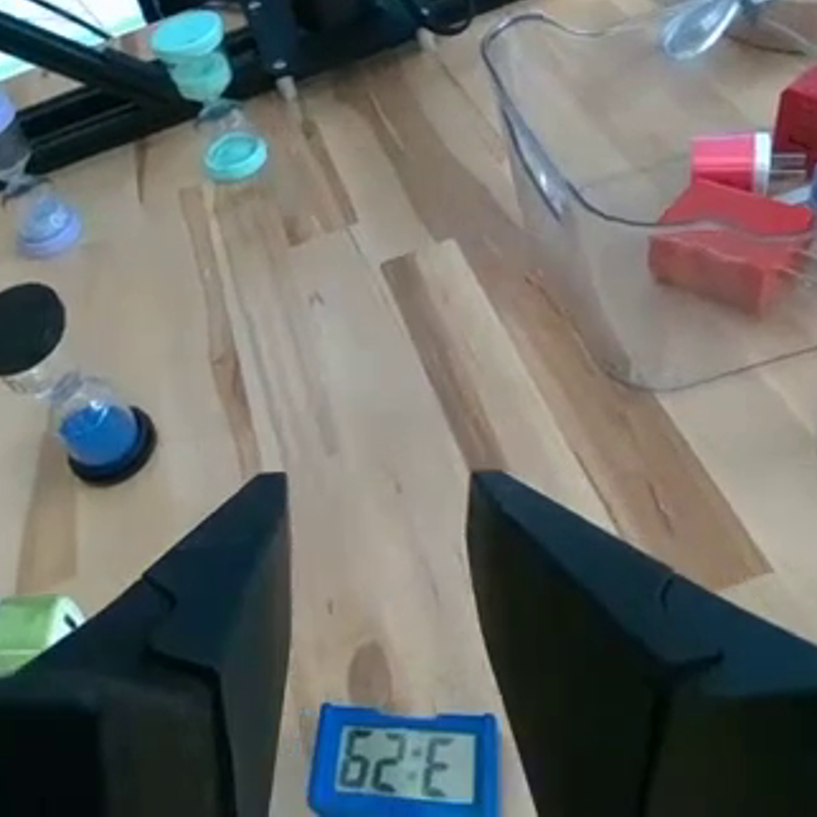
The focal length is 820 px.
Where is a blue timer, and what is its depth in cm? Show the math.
Pixel: (409, 767)
Endpoints: (313, 759), (496, 759)
Span in pixels = 496 − 313 = 183 px
Real span ≈ 6.2 cm
Depth = focal length × real span ÷ span in pixels = 820 × 6.2 ÷ 183 = 27.8 cm
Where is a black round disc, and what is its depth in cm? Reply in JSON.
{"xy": [13, 326], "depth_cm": 34.2}
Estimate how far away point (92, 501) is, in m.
0.40
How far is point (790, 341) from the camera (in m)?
0.35
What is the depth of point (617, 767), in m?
0.07
